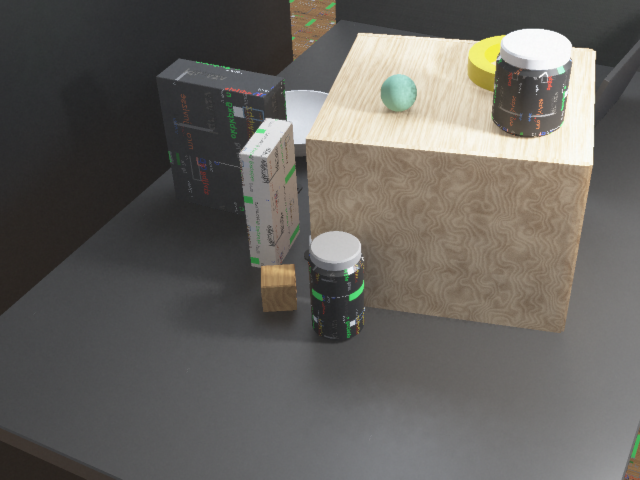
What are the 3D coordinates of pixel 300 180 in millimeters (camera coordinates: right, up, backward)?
(-30, 91, -1374)

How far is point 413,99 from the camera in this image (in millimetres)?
1029

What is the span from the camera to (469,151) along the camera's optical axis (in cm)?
97.2

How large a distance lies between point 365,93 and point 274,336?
1.042ft

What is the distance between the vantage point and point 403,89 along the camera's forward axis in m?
1.018

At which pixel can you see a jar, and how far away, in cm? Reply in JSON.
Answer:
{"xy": [336, 285], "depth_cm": 103.0}

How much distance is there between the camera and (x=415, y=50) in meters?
1.173

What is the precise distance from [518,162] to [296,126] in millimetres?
601

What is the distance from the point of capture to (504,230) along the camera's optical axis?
101.6cm

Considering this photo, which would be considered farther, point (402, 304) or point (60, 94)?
point (60, 94)

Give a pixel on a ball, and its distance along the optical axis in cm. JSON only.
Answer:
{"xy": [398, 92], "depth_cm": 101.8}

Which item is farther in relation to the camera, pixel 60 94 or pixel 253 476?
pixel 60 94

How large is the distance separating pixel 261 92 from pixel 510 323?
436mm

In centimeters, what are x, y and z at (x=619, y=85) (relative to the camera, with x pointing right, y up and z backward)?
(46.1, 23.8, -137.7)

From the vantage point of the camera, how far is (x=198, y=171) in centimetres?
129.3

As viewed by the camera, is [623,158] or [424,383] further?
[623,158]

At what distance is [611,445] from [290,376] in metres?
0.363

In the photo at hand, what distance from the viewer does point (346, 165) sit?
1.015 metres

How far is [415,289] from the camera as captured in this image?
110.2 centimetres
